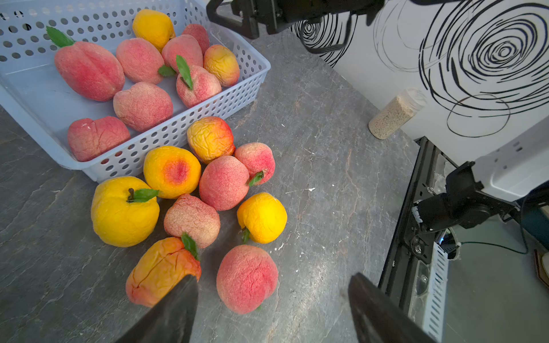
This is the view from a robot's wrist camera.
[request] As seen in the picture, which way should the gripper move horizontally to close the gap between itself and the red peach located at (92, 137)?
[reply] Left
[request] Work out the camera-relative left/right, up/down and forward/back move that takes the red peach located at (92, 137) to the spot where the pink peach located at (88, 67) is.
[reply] Left by 35 mm, up by 96 mm, forward by 32 mm
